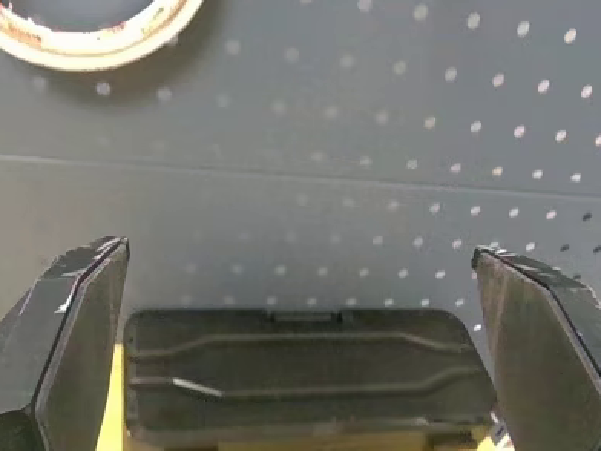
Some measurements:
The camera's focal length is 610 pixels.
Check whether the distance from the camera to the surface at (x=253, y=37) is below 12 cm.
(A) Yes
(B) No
B
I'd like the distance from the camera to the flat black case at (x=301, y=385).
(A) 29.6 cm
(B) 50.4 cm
A
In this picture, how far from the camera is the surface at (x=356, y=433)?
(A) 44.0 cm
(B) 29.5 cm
B
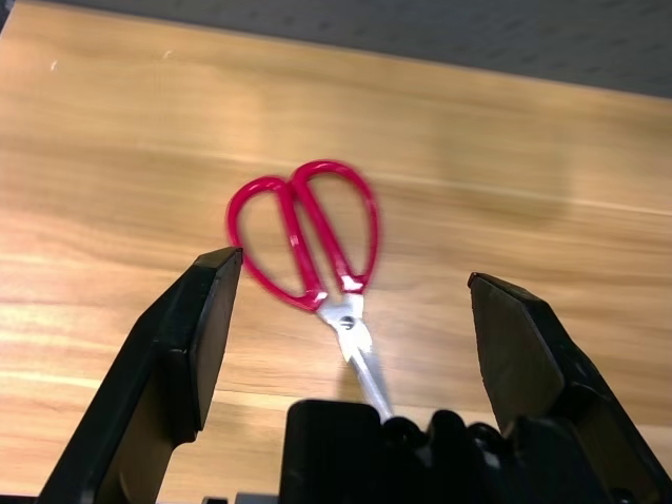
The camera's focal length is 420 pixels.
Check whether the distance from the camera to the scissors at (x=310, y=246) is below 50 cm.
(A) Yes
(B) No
A
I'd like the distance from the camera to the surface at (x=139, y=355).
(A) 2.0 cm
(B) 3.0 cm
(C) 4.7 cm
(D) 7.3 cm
D
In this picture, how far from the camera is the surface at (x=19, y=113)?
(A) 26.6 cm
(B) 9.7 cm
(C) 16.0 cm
A
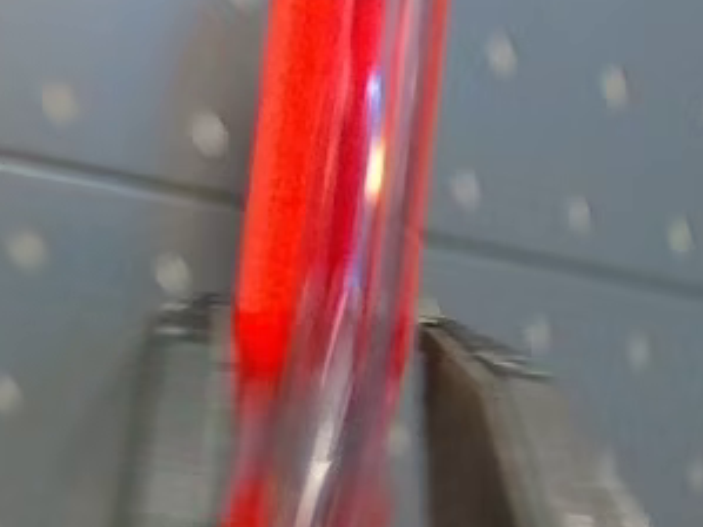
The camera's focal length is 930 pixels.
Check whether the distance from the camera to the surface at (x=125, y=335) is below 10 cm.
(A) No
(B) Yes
A
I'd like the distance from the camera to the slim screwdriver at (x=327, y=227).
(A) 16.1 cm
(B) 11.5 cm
B
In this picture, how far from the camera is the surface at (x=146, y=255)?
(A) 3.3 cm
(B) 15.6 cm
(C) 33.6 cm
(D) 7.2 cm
B
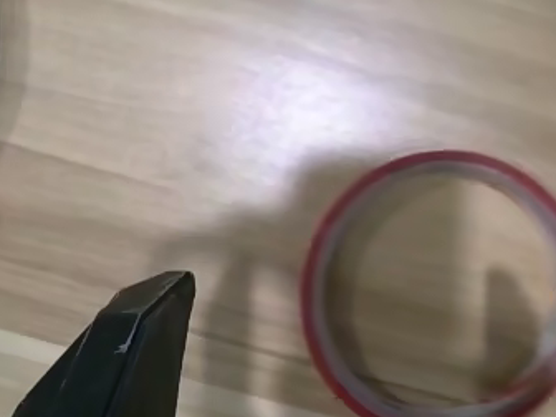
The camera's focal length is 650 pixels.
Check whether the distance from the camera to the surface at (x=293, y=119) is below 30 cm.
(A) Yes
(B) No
A
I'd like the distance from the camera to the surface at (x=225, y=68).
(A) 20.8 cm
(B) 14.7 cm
A
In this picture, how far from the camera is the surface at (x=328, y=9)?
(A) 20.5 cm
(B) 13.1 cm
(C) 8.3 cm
A
